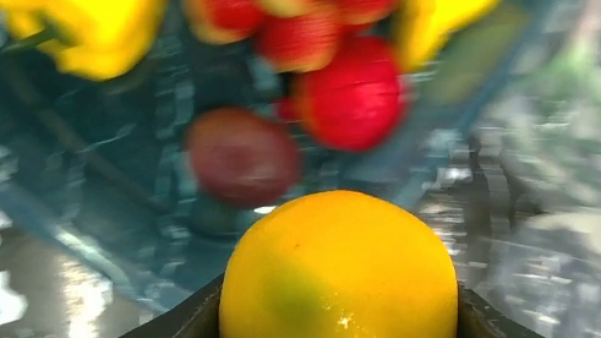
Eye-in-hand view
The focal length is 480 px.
**From the camera's view, the space between the dark plum and the small yellow-orange fruit at (337, 312) lies on which side of the small yellow-orange fruit at (337, 312), right or left?**
Left.

**Cropping away the lower part of the picture bit by bit, which of the dark plum or the small yellow-orange fruit at (337, 312) is the last to remain?**
The dark plum.

**Starting at the camera, which would the arm touch after the longer straight move, the dark plum or the small yellow-orange fruit at (337, 312)?**
The dark plum.

**Putting the dark plum and the small yellow-orange fruit at (337, 312) in a lunchbox without changing their sideways order in the image, on which side does the dark plum end up: right or left?**
Left.

